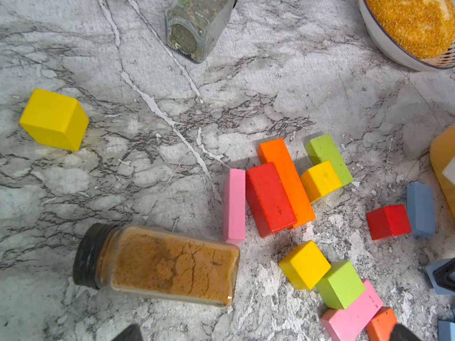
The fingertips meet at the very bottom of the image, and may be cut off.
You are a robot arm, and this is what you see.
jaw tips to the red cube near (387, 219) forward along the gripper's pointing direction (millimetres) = 156
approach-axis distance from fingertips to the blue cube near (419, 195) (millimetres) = 206
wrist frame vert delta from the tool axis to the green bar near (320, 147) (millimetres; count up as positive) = +8
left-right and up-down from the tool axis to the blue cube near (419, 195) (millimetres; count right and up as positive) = (+193, -48)
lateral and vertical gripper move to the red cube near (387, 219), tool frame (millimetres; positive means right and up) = (+131, -49)
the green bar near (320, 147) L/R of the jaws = right
